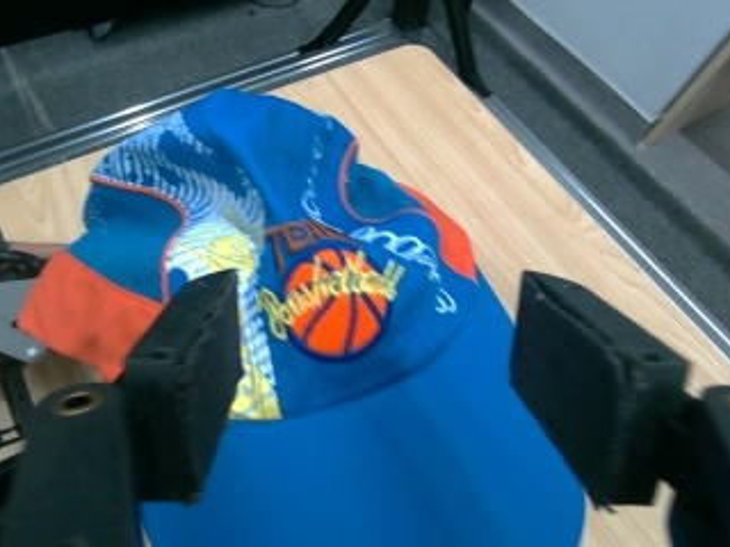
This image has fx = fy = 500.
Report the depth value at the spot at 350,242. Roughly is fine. About 14 cm from the camera.
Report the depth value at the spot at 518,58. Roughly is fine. About 159 cm from the camera.
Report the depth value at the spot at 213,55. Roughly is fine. About 144 cm from the camera.
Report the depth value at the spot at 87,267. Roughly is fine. About 19 cm from the camera.
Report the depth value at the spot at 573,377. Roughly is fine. About 8 cm from the camera.
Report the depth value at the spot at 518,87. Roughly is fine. About 153 cm from the camera.
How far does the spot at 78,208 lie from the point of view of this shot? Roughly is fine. About 44 cm from the camera.
